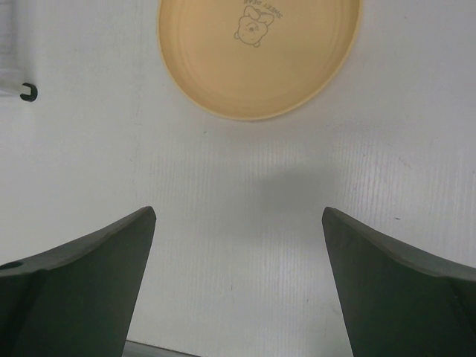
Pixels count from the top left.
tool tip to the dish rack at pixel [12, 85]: 363mm
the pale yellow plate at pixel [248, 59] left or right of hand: Right
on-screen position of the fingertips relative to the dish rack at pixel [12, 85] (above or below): Below
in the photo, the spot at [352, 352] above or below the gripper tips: Below
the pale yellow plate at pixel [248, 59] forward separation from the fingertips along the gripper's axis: 208mm
